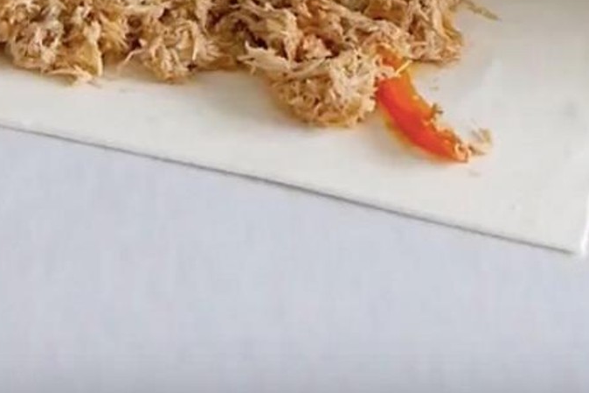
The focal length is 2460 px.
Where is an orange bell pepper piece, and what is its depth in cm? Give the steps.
Pixel: (419, 119)
Endpoints: (382, 80), (461, 161)
Size in pixels = sqrt((461 - 382)^2 + (161 - 80)^2) = 113 px
Real size: about 3.5 cm
Distance from the camera = focal length * real size / size in pixels = 2460 * 3.5 / 113 = 76.2 cm
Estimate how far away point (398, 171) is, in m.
0.757
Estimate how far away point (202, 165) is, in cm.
76.4
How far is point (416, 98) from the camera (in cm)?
76.9
